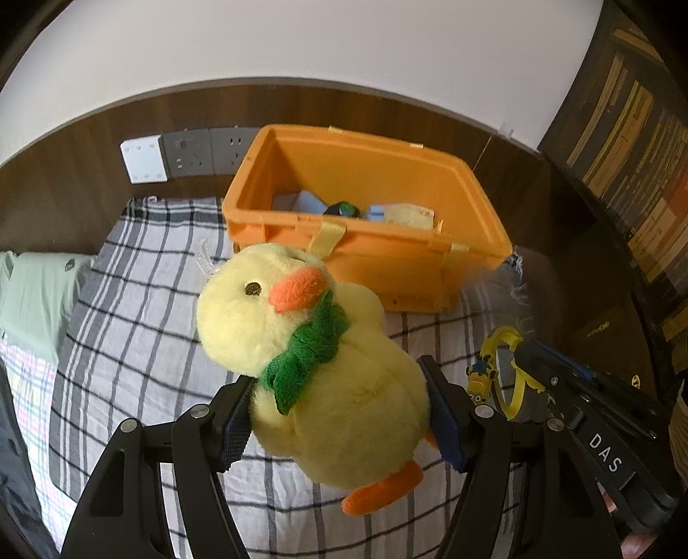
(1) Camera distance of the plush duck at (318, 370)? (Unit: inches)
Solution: ~3.4in
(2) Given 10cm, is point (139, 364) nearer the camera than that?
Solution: no
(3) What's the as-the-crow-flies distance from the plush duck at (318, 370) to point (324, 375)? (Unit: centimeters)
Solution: ~0.3cm
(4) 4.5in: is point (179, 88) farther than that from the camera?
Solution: yes
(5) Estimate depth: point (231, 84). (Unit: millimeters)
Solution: ~250mm
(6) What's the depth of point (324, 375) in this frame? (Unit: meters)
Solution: ~0.085m
